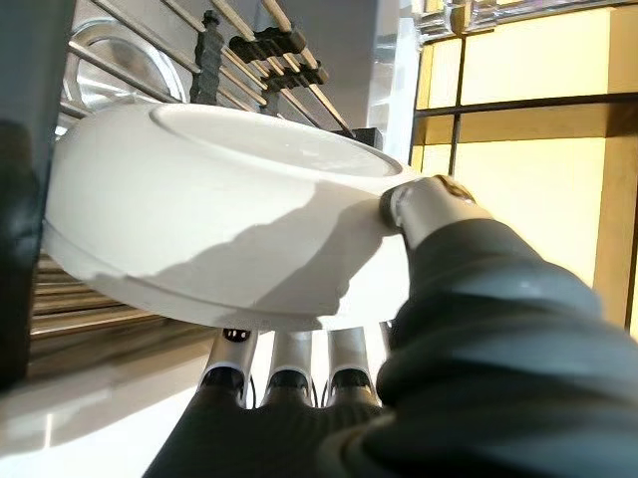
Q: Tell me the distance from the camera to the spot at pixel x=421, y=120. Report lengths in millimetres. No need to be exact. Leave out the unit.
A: 524
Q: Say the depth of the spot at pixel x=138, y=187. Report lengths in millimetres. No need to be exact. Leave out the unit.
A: 96
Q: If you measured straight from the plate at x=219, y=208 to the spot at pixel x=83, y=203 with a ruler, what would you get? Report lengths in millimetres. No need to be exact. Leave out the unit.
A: 45
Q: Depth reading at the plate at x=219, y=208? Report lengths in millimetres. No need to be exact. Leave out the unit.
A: 95
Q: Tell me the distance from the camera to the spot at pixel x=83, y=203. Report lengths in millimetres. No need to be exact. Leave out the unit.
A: 98
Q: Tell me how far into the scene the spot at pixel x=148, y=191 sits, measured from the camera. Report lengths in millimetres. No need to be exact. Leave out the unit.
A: 96
